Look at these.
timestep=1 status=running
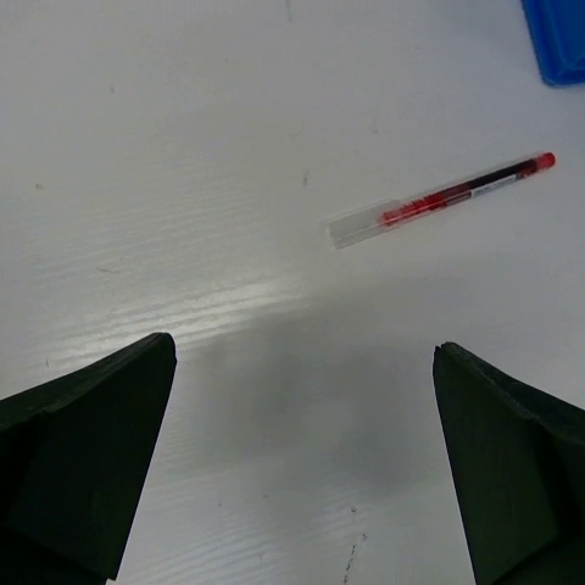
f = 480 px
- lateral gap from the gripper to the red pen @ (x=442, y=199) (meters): right 0.074
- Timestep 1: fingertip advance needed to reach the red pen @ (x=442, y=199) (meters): 0.133
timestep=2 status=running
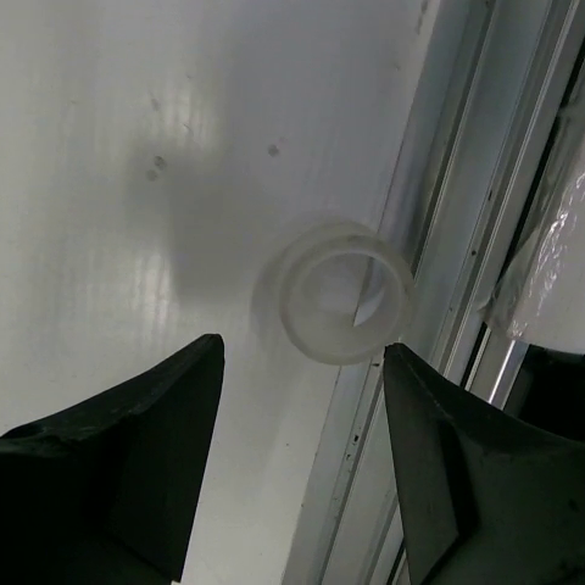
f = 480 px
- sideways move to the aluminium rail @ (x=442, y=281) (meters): right 0.056
